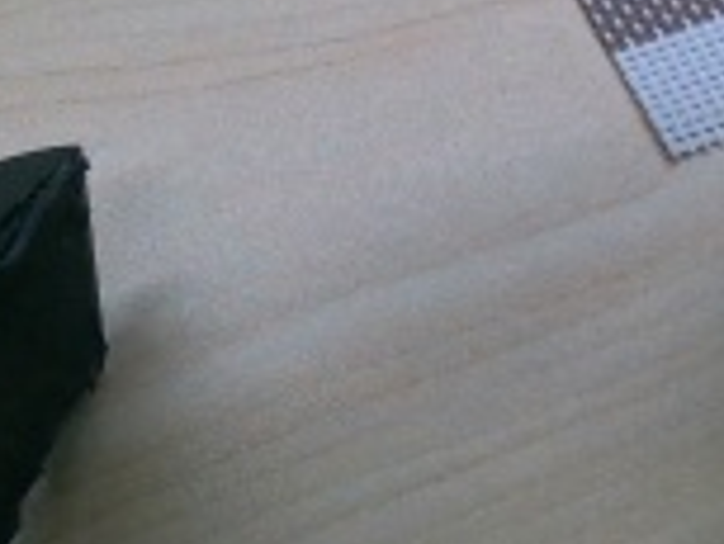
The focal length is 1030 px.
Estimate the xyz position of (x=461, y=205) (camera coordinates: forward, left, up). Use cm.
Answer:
(11.1, -1.1, 0.7)

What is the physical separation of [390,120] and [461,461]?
0.126 feet

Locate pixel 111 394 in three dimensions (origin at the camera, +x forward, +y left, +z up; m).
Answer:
(0.106, 0.025, -0.012)

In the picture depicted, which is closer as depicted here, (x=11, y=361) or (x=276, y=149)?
(x=11, y=361)

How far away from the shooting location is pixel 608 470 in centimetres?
10.1

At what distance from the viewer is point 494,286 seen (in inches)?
4.24

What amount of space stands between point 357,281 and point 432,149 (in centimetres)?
1.8

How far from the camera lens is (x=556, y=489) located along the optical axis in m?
0.10

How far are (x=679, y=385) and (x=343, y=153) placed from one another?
4.3cm

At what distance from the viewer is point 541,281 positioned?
10.8cm

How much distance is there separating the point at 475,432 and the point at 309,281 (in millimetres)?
23

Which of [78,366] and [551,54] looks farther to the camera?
[551,54]

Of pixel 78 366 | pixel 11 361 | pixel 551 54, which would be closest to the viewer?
pixel 11 361

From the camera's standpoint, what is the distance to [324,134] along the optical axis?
115 mm

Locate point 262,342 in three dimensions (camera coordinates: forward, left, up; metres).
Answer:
(0.107, 0.010, -0.007)

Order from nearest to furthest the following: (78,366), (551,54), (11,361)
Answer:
(11,361), (78,366), (551,54)

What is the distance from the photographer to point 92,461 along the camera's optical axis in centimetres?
10.3

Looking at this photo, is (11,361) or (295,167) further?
(295,167)

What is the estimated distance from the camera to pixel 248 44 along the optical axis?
12.0 centimetres

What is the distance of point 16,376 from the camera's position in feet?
0.25

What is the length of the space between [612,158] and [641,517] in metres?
0.04

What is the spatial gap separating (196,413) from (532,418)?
0.109ft

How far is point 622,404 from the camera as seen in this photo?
0.10 meters
